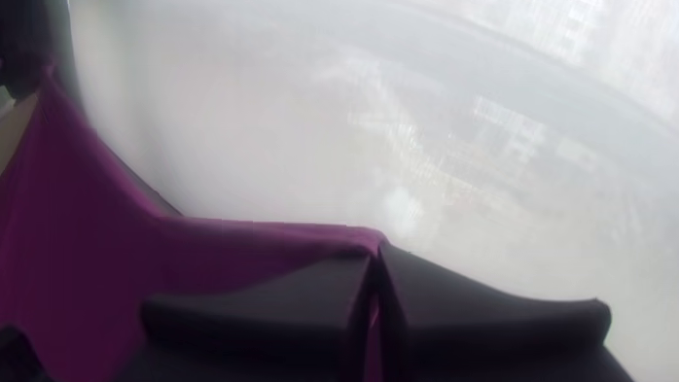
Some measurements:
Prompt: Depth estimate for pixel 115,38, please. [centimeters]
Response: That's 56.8 cm.

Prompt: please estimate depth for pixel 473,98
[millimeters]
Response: The depth is 309 mm.

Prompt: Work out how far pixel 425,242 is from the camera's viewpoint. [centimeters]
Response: It's roughly 42.4 cm from the lens.

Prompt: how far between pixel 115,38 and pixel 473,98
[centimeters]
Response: About 73.8 cm, straight-line.

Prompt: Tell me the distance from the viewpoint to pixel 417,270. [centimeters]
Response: 7.0 cm from the camera.

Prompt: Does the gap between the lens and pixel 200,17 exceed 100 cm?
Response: No

